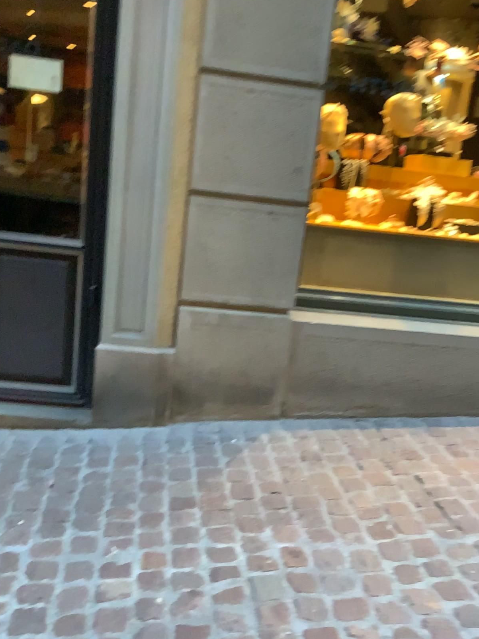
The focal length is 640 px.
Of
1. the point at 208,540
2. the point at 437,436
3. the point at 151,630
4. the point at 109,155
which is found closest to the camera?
the point at 151,630

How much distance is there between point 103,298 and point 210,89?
38.7 inches

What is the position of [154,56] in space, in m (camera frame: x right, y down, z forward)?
(-0.34, -1.04, 2.52)

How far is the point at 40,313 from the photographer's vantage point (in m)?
2.86

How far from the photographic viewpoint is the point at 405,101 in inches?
127

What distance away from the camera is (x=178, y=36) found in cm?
251

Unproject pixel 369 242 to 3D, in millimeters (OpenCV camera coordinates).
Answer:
(648, -387, 3166)

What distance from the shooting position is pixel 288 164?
2692 mm

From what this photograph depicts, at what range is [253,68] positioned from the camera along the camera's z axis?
2.58 meters

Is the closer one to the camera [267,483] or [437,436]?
[267,483]

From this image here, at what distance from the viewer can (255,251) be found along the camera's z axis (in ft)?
9.12

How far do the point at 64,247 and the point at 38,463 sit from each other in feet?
3.02

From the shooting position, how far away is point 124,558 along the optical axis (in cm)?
193

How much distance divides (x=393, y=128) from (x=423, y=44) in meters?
0.42

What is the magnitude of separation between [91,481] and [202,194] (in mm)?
1237

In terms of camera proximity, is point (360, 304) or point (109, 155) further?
point (360, 304)

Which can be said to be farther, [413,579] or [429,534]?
[429,534]

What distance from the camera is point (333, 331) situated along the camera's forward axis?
2890 millimetres

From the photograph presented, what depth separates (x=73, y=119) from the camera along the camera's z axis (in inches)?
105

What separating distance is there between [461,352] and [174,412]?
4.47 ft

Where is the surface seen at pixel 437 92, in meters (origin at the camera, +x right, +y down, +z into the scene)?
(1.01, -1.16, 3.22)

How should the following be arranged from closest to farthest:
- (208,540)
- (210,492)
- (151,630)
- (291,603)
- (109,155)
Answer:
(151,630), (291,603), (208,540), (210,492), (109,155)

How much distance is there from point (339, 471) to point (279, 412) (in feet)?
1.79
